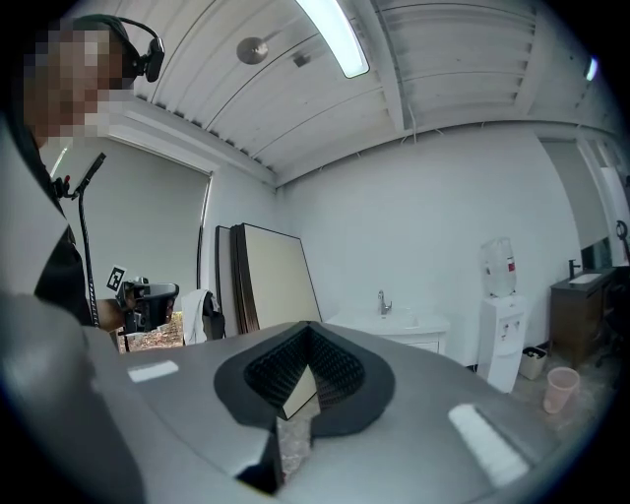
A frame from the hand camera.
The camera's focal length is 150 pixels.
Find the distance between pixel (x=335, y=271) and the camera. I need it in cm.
181.1 cm
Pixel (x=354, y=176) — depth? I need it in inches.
71.6 in
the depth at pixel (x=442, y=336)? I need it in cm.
77.4 cm
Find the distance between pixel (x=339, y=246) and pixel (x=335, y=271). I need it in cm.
30.9 cm
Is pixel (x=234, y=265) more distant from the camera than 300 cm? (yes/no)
no
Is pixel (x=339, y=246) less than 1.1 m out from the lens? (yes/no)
no
